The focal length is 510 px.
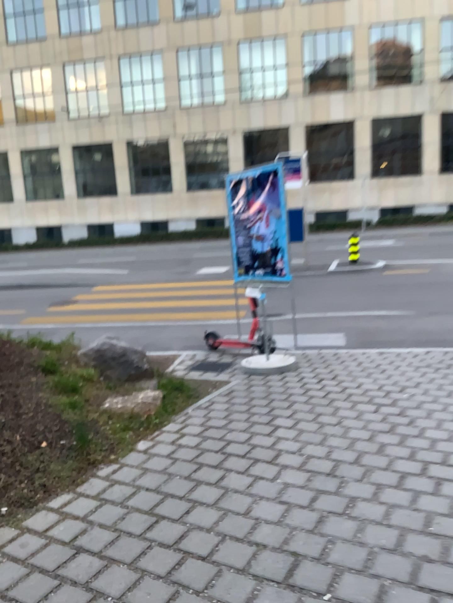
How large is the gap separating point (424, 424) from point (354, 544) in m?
1.63

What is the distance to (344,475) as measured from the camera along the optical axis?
306cm

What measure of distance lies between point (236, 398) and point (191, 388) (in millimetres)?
519

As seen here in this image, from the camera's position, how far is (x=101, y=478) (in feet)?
10.4

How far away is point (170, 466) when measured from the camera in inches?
129

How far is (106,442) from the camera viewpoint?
352 cm

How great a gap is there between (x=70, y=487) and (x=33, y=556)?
0.61 metres

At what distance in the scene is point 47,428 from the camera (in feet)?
11.7

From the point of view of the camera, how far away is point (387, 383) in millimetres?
4777

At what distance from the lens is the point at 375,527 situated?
8.28 ft

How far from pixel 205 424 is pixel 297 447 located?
0.82 meters

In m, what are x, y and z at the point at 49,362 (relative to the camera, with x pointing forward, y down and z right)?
(4.52, 0.61, -1.57)

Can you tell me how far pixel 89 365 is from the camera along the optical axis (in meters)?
4.69

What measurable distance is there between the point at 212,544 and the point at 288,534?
38cm

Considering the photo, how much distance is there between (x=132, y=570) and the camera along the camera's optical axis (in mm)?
2320

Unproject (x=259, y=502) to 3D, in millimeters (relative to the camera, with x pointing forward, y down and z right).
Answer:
(2818, 1151, 189)

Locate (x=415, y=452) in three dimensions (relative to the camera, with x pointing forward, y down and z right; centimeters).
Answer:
(332, 103, 124)
